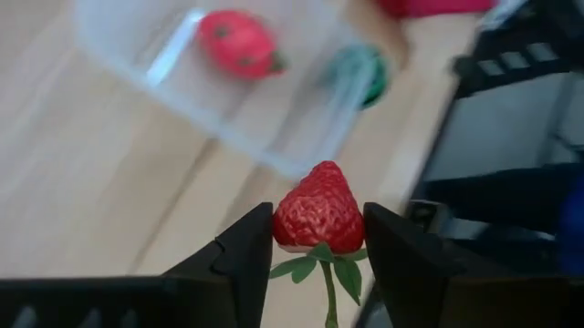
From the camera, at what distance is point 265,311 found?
279 mm

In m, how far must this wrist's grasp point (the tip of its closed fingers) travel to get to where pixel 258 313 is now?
0.040

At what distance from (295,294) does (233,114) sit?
18.5 centimetres

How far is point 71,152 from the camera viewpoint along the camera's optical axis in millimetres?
218

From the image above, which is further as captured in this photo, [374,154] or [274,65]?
[374,154]

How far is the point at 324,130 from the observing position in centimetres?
30.9

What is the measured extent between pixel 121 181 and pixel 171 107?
7.1 cm

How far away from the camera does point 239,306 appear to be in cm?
6.4

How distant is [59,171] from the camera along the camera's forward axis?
21.5cm

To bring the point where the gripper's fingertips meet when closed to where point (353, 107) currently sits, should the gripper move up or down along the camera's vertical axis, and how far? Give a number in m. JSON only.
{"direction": "up", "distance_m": 0.065}

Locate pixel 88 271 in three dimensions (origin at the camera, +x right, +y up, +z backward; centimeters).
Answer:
(-15.6, -8.0, -22.1)

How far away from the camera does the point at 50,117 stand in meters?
0.214

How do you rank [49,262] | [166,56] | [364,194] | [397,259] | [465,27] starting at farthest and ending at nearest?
[465,27] → [364,194] → [166,56] → [49,262] → [397,259]

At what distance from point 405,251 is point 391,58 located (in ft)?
1.068

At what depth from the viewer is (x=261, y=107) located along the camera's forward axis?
28.1cm

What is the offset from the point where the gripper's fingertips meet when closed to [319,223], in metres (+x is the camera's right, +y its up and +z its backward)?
(-0.002, 0.001, 0.017)

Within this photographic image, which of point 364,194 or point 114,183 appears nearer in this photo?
point 114,183

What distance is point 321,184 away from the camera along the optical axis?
10.4 centimetres

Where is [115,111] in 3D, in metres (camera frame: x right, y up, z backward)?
(-0.141, 0.044, -0.231)

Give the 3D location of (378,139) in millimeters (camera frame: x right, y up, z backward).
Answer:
(96, 31, -339)

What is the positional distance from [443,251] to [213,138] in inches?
8.90

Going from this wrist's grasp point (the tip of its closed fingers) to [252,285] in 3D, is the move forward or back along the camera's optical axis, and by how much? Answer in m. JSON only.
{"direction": "back", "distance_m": 0.035}

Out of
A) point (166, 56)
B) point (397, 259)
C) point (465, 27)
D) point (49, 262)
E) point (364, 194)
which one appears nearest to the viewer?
point (397, 259)

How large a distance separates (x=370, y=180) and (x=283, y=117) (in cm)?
12.3

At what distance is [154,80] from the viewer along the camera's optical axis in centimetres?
24.3

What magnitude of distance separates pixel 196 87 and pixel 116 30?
0.240ft

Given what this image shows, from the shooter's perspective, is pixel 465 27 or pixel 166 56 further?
pixel 465 27
